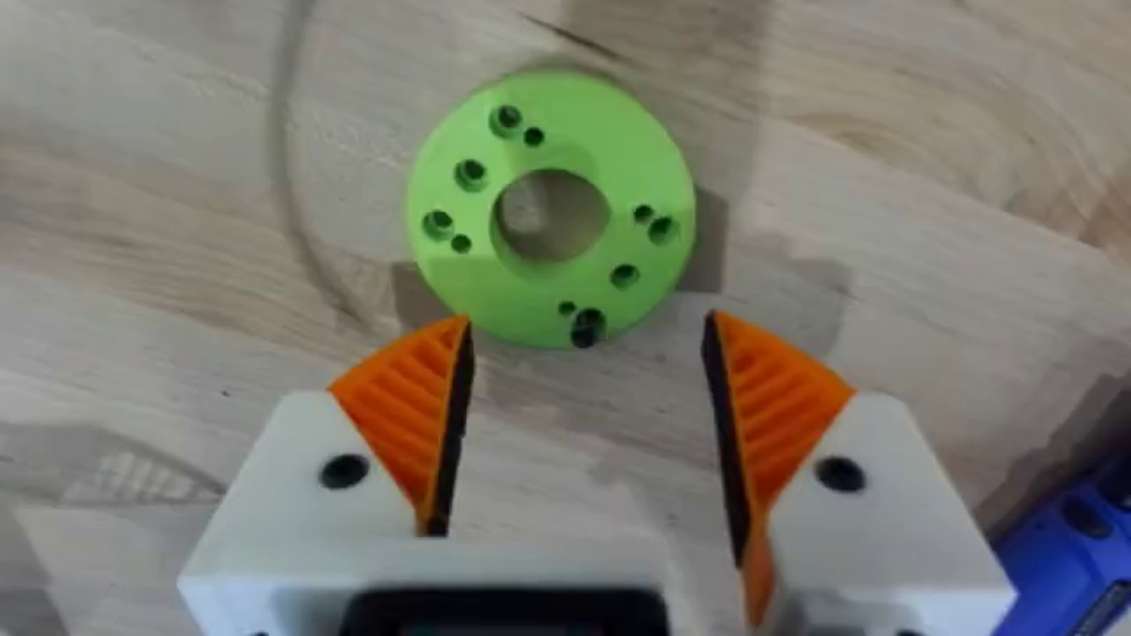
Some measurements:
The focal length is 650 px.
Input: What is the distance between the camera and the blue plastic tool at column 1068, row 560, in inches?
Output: I'd estimate 9.7 in.
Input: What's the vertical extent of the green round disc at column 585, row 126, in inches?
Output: I'd say 0.8 in.
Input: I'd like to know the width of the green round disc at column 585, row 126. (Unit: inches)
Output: It measures about 3.4 in.
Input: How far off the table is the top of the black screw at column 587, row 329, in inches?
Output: Its top is 0.8 in up.
